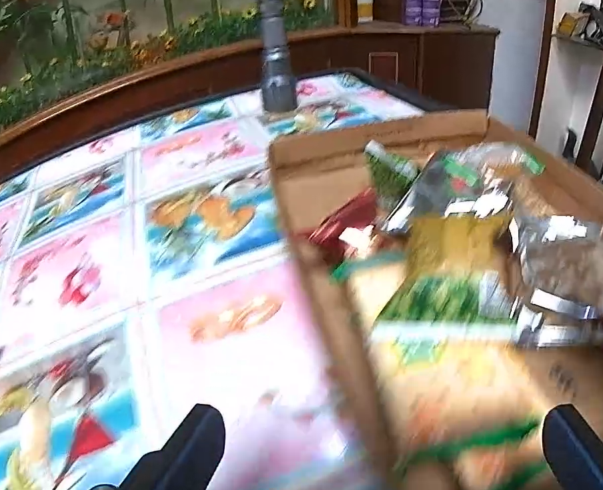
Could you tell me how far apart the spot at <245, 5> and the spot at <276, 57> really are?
37.7 inches
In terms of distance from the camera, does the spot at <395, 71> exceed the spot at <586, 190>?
yes
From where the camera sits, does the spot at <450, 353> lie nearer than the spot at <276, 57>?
yes
